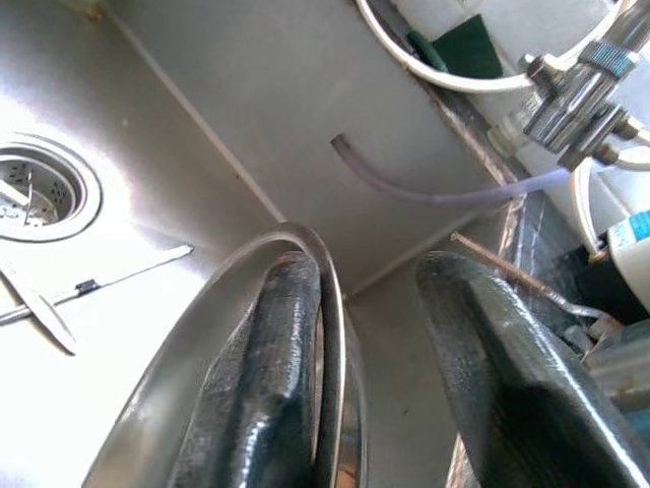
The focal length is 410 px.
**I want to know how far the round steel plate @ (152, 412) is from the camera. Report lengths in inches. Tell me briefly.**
I'd say 8.1 inches.

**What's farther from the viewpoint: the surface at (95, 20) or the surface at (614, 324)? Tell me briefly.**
The surface at (95, 20), by depth.

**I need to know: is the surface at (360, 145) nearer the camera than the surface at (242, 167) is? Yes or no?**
Yes

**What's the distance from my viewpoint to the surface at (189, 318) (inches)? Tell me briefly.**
8.4 inches or so.

